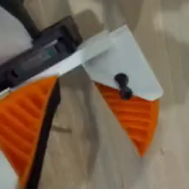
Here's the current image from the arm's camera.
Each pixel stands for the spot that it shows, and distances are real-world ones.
Between the spot at pixel <105, 129> and the spot at pixel <49, 104>, the distance is 269 mm.
The real-world distance between the spot at pixel <52, 149> and the spot at pixel <146, 186> is approximately 143 mm.
Looking at the spot at pixel <112, 26> and the spot at pixel <52, 149>, what sits nearer the lens is the spot at pixel <112, 26>.
